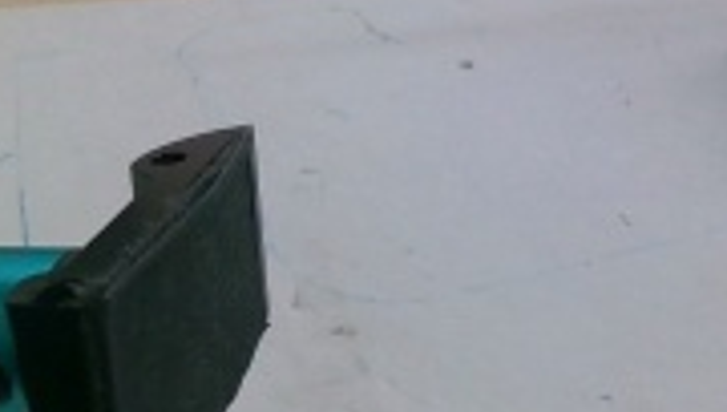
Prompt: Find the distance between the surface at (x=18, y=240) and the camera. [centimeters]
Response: 22.0

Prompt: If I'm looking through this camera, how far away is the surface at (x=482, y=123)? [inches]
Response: 10.8

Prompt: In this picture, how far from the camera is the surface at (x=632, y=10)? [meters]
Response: 0.360

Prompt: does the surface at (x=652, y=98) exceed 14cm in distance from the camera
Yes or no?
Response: Yes.

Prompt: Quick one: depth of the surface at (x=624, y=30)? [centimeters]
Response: 33.9

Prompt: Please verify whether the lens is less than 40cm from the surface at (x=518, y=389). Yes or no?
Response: Yes.

